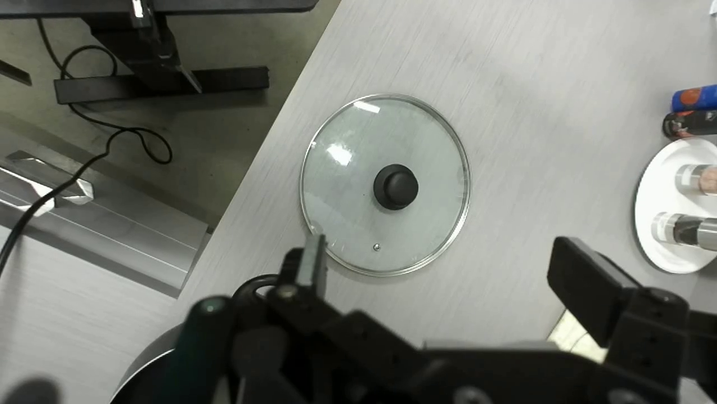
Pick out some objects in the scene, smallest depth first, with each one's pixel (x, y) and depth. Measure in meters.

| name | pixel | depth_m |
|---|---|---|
| black pot | [136, 386] | 0.463 |
| glass pot lid | [385, 178] | 0.541 |
| spice jar | [699, 179] | 0.653 |
| spice jar | [667, 228] | 0.656 |
| white plate | [657, 192] | 0.681 |

